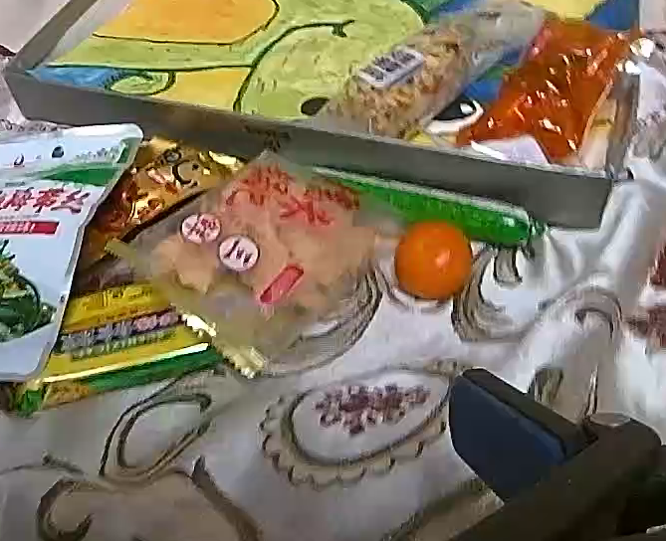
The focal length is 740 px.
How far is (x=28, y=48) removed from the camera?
16.37 inches

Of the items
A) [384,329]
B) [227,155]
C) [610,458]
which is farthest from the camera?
[227,155]

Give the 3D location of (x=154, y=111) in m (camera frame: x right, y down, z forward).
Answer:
(-0.090, -0.081, 0.366)

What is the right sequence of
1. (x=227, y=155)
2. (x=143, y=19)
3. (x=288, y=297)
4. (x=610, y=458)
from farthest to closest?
(x=143, y=19)
(x=227, y=155)
(x=288, y=297)
(x=610, y=458)

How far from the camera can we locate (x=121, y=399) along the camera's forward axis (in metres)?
0.265

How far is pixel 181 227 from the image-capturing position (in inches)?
11.03

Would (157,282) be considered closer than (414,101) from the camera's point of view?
Yes

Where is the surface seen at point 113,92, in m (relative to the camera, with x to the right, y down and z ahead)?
(-0.114, -0.093, 0.372)

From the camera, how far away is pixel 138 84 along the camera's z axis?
16.11 inches

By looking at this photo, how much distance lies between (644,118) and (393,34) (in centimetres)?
16.1

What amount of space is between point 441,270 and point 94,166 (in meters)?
0.167

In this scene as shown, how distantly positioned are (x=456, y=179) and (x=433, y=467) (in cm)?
16.4

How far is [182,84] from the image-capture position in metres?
0.413

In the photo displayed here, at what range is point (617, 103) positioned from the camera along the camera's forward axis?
1.081ft

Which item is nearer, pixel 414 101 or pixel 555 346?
pixel 555 346

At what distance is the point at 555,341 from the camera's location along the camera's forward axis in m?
0.239

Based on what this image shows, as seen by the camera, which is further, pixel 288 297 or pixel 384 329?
pixel 384 329

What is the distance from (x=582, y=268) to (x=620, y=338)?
0.061m

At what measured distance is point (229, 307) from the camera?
26.1 cm

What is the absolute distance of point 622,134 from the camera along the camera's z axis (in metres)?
0.317

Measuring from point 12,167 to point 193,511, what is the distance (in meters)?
0.239

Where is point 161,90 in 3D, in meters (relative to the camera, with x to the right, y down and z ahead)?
(-0.096, -0.102, 0.406)

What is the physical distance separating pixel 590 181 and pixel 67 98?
28.0 centimetres
